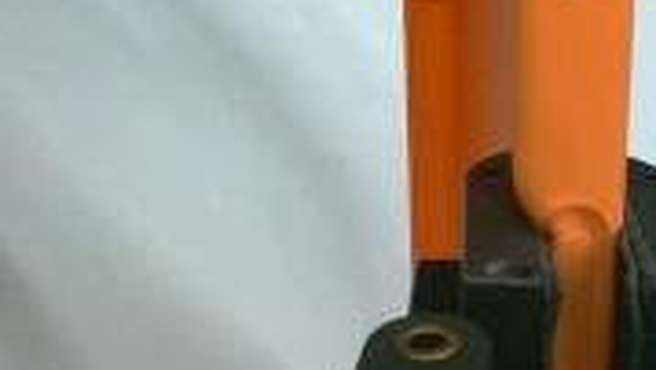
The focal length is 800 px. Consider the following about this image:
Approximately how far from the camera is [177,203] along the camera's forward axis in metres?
0.207

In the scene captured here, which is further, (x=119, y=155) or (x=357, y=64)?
(x=357, y=64)

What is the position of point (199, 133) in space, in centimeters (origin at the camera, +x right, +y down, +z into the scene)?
(-3.3, -1.4, 22.3)

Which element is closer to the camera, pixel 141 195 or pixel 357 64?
pixel 141 195

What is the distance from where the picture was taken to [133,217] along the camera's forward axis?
0.201 meters

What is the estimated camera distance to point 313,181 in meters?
0.224

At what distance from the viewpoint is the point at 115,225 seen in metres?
0.198

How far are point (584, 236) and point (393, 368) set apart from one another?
0.083 ft

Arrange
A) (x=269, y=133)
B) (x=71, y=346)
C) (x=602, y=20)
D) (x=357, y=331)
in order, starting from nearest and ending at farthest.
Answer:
(x=602, y=20)
(x=71, y=346)
(x=357, y=331)
(x=269, y=133)

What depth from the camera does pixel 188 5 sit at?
0.834ft

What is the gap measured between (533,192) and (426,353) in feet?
0.071

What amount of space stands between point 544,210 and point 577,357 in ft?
0.051

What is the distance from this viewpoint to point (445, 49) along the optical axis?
0.420 ft

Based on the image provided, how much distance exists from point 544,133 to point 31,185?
0.151 m

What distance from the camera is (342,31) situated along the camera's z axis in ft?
0.882

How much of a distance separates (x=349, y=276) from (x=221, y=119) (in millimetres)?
58

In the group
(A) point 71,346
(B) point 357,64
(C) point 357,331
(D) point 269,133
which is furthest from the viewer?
(B) point 357,64

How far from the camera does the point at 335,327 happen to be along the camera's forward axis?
0.646 feet

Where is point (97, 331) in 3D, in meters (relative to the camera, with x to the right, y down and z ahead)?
(-0.047, 0.031, 0.181)

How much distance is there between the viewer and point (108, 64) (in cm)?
22.9

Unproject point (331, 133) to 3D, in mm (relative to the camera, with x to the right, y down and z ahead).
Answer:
(2, -15, 237)

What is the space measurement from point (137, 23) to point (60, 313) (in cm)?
9.6

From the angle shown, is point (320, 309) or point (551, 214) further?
point (320, 309)
